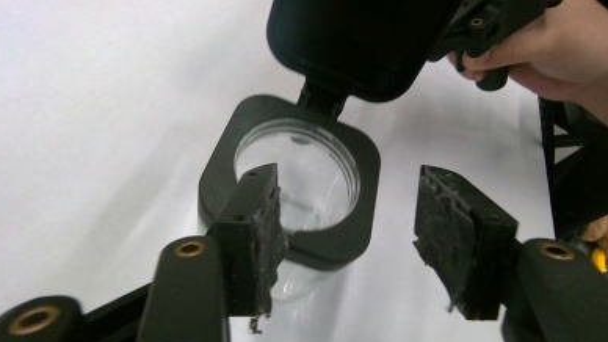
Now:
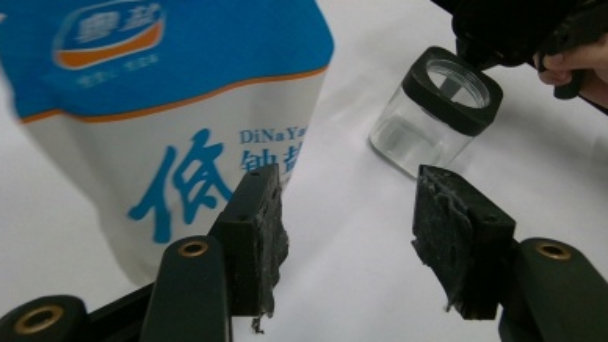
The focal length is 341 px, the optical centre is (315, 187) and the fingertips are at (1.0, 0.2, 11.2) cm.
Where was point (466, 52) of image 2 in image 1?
[308, 90]
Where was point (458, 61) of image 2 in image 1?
[303, 109]
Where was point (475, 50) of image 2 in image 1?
[325, 83]
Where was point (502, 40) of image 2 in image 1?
[365, 59]
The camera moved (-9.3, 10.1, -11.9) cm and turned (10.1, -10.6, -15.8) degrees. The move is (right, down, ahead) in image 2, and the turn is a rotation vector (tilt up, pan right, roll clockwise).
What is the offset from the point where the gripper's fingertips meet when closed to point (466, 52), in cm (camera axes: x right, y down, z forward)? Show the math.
Same point in image 1: (308, 90)
Lens distortion: small
With the camera's turn undone = (308, 90) rotated by (-10.1, 10.6, 15.8) degrees = (388, 161)
Disparity in y = 161 - 52 = 109 px
Pixels from centre = 161 - 187 = -26 px
Depth = (focal length * move down - pixels from centre * move ahead) / disparity = (341 * 10.1 - (-26) * (-11.9)) / 109 = (3444.1 - 309.4) / 109 = 3134.7 / 109 = 28.8 cm
Right of the camera = (x - centre x) * depth / focal length = (466 - 315) * 28.8 / 341 = 12.8 cm
Down from the camera = (y - centre y) * depth / focal length = (52 - 187) * 28.8 / 341 = -11.4 cm
From the fingertips = (right, down, depth) - fingertips = (12.8, -11.4, 28.8) - (1.0, 0.2, 11.2) = (11.8, -11.6, 17.6) cm
If I closed now, would that point be between the fingertips? no
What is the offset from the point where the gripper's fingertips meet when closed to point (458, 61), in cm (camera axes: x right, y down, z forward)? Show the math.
Same point in image 1: (303, 109)
Lens distortion: small
With the camera's turn undone = (303, 109) rotated by (-10.1, 10.6, 15.8) degrees = (379, 177)
Disparity in y = 177 - 61 = 116 px
Pixels from centre = 177 - 187 = -10 px
Depth = (focal length * move down - pixels from centre * move ahead) / disparity = (341 * 10.1 - (-10) * (-11.9)) / 116 = (3444.1 - 119) / 116 = 3325.1 / 116 = 28.7 cm
Right of the camera = (x - centre x) * depth / focal length = (458 - 315) * 28.7 / 341 = 12.0 cm
Down from the camera = (y - centre y) * depth / focal length = (61 - 187) * 28.7 / 341 = -10.6 cm
From the fingertips = (right, down, depth) - fingertips = (12.0, -10.6, 28.7) - (1.0, 0.2, 11.2) = (11.0, -10.8, 17.5) cm
If I closed now, would that point be between the fingertips? no
